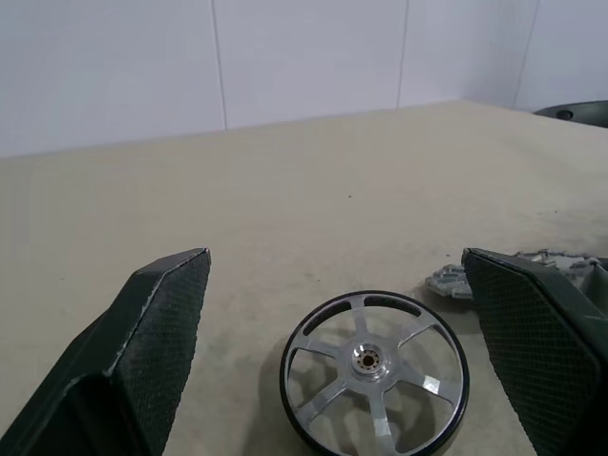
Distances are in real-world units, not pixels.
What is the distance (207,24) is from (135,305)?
0.700 metres

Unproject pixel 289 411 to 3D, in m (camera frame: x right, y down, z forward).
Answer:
(-0.006, 0.079, 0.160)

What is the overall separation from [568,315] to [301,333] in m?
0.136

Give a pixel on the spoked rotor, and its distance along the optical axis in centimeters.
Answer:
[373,365], 16.8 centimeters

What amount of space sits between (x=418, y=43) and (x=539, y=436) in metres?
0.915

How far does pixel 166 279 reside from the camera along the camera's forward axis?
3.00 inches

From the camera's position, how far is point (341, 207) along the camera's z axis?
38.4 centimetres

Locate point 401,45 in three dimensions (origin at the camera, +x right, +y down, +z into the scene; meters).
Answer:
(0.216, -0.405, 0.819)

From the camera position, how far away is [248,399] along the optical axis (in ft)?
0.610

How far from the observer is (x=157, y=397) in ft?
0.225

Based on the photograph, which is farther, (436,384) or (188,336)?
(436,384)

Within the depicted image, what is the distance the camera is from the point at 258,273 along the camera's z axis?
285mm

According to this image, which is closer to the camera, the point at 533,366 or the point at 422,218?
the point at 533,366

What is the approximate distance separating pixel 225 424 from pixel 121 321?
13.4cm

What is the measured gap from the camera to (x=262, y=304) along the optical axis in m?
0.251

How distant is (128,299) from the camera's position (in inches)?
2.75

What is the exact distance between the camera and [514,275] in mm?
78

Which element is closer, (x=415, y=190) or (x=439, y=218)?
(x=439, y=218)
